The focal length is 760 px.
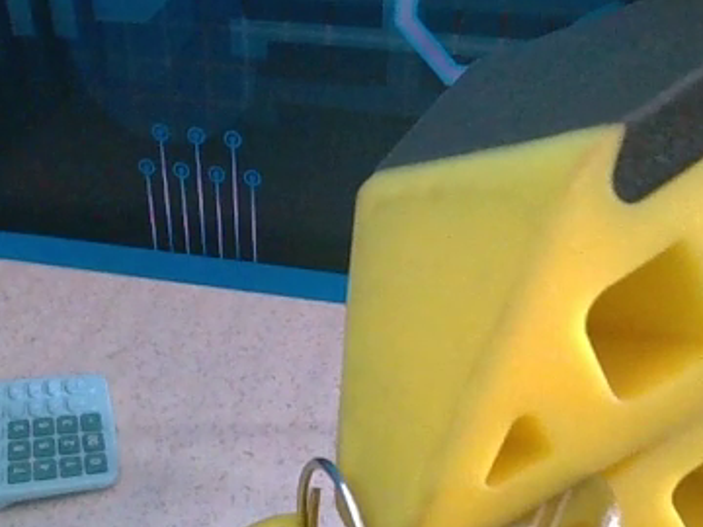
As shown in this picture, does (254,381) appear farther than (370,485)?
Yes

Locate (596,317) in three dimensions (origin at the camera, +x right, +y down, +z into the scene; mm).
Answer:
(22, 5, 69)

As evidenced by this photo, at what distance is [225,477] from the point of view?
1.769 ft

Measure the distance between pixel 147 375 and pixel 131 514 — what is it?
14.5 cm

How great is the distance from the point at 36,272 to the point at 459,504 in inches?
30.17

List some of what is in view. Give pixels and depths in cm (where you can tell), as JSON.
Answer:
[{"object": "thin silver wire keyring", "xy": [338, 524]}, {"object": "grey calculator", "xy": [4, 442], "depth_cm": 52.8}]

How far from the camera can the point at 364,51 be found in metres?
0.66

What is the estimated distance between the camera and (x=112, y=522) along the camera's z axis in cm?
50.1

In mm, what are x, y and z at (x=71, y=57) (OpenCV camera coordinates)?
(-264, -194, 709)

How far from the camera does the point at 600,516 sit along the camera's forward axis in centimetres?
6.1

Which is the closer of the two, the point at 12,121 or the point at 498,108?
the point at 498,108

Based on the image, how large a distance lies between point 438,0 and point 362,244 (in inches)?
23.25

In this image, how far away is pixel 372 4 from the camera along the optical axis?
2.086ft

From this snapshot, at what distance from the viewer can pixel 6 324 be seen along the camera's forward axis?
678 millimetres

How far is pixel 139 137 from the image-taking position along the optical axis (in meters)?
0.74

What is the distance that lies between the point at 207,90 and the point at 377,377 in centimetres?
66.9

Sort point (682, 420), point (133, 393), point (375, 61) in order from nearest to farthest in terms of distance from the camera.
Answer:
point (682, 420) → point (133, 393) → point (375, 61)

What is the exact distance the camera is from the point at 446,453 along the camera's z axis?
6.1 cm
